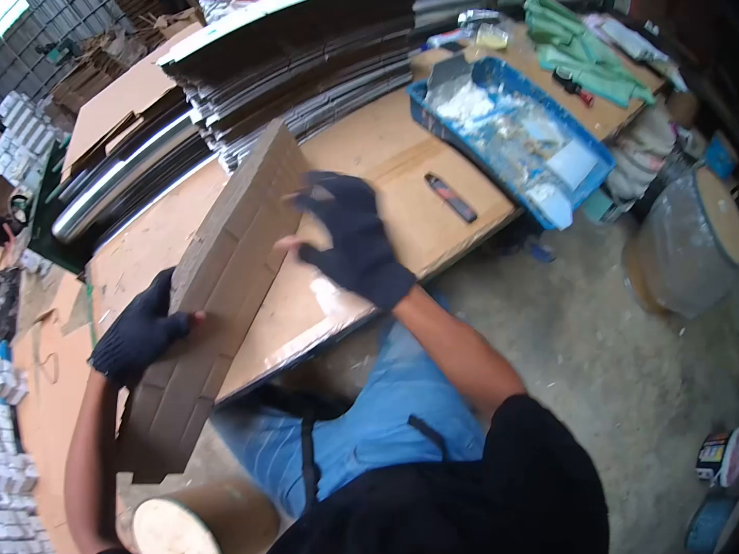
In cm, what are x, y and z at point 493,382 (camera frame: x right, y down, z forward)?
(15.8, 12.9, 36.0)

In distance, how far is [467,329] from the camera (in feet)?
1.224

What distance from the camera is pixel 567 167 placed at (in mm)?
458

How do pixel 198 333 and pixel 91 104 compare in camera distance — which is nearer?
pixel 198 333

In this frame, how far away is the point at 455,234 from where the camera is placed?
0.471 meters

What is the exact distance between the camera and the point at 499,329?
3.941 feet

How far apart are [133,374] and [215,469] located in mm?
1226

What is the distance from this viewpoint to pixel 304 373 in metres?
1.198

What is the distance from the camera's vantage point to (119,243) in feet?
1.860

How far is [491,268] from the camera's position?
1309mm

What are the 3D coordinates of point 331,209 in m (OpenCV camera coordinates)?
(-0.042, -0.077, 0.354)

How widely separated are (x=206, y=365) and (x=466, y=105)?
66.4cm

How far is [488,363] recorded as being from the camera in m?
0.364

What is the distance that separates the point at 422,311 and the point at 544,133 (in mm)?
425

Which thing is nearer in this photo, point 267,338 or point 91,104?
point 267,338

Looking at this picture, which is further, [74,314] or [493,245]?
[74,314]

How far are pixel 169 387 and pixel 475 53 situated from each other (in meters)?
0.990

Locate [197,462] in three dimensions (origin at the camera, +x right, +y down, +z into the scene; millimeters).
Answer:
(-703, 804, 1034)

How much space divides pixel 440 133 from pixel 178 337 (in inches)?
20.57

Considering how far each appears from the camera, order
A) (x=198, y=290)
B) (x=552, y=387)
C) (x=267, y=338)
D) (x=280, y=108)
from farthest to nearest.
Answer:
(x=552, y=387) > (x=280, y=108) > (x=267, y=338) > (x=198, y=290)

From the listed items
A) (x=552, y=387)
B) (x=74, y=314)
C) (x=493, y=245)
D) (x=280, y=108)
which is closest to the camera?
(x=280, y=108)

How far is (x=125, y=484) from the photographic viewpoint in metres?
0.969

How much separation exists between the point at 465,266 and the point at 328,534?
1.160 metres
